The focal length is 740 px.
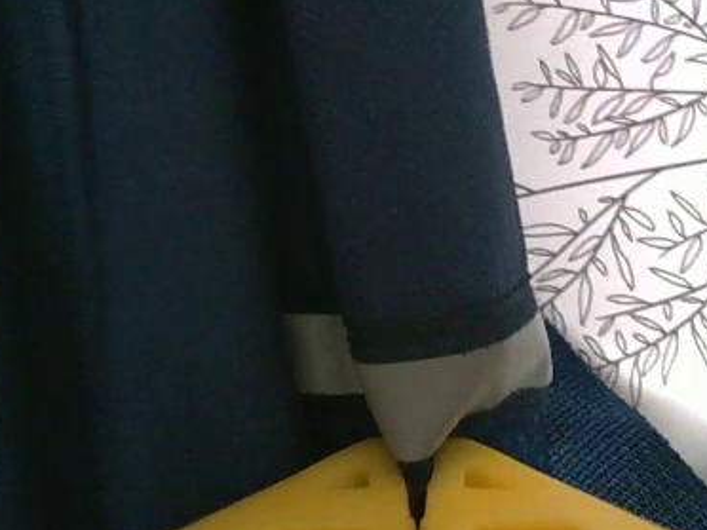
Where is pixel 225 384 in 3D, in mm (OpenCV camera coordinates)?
(-16, 15, 98)

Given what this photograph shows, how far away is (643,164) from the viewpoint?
12.0cm

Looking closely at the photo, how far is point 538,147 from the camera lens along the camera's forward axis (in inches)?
4.75

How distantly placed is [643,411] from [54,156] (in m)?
0.096

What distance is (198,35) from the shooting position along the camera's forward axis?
94 mm

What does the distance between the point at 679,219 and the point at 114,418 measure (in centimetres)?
9.1

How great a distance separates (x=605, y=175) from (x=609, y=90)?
0.015 m

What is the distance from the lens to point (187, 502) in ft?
0.324

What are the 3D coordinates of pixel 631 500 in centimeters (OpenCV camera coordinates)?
(4.0, 3.4, 10.7)

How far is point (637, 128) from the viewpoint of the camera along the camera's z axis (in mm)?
120

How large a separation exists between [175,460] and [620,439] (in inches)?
2.52

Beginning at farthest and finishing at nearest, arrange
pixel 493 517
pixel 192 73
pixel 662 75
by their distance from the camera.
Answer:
pixel 662 75
pixel 192 73
pixel 493 517

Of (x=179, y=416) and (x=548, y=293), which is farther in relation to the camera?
(x=548, y=293)

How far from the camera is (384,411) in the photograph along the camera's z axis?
84 mm

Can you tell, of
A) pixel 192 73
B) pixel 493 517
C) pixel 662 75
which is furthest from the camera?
pixel 662 75

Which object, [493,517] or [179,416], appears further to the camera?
[179,416]

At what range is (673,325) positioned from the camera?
11.9cm

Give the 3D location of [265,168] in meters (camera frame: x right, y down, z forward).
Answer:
(-0.012, -0.013, 0.100)

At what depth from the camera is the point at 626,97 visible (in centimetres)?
12.0

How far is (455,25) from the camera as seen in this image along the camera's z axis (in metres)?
0.078

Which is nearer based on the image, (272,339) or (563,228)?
(272,339)
